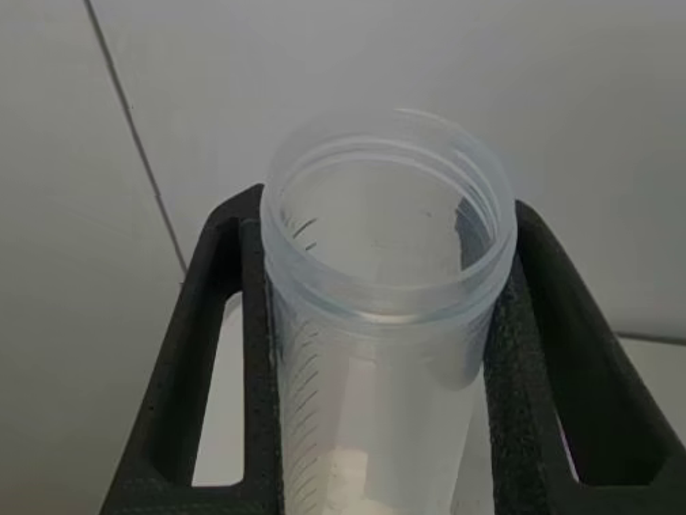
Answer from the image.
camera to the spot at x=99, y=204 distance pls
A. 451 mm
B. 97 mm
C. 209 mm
A. 451 mm
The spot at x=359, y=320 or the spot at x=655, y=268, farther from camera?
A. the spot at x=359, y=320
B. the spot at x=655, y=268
B. the spot at x=655, y=268
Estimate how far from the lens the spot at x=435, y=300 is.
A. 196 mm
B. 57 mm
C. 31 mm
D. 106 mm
D. 106 mm
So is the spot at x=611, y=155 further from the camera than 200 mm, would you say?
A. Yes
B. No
A. Yes
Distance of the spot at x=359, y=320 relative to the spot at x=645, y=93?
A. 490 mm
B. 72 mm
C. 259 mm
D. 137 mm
C. 259 mm
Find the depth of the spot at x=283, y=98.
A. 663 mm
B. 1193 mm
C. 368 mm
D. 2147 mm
C. 368 mm
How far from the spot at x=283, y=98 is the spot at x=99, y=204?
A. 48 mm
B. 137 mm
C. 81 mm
B. 137 mm
